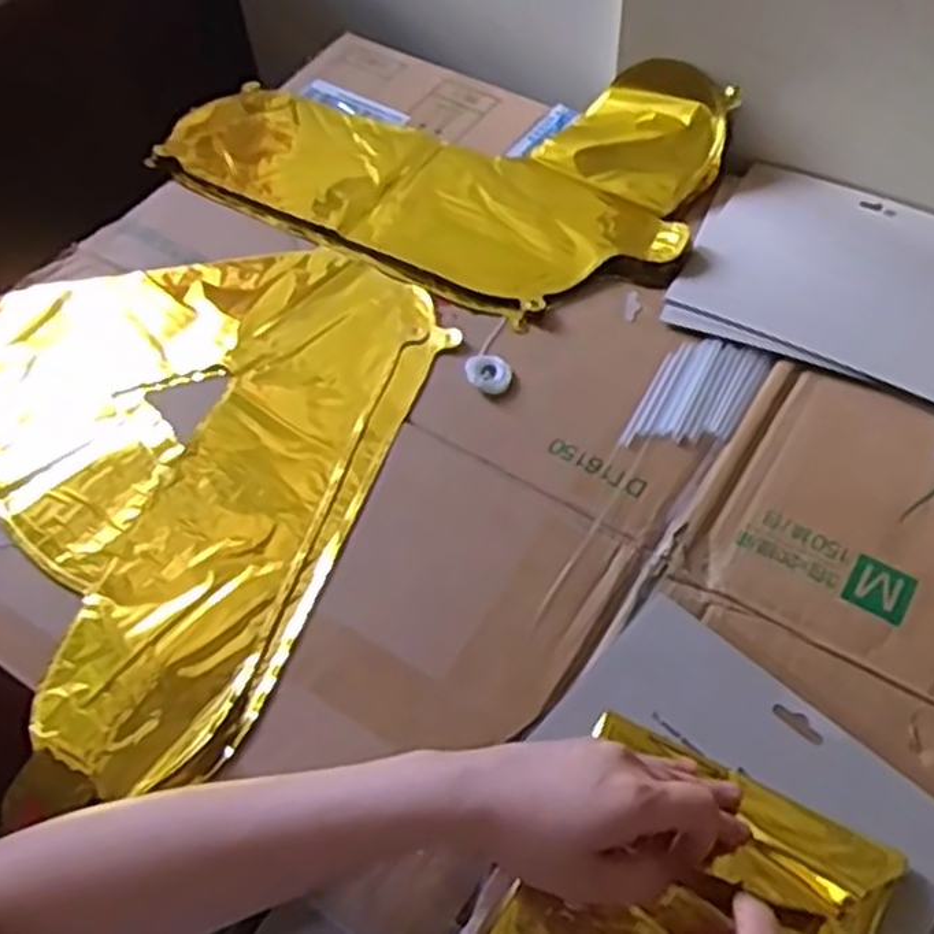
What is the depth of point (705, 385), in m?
0.614
